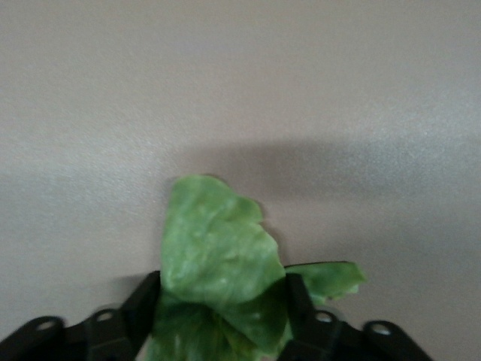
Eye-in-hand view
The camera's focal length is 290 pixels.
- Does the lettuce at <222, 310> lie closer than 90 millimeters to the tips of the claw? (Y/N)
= Y
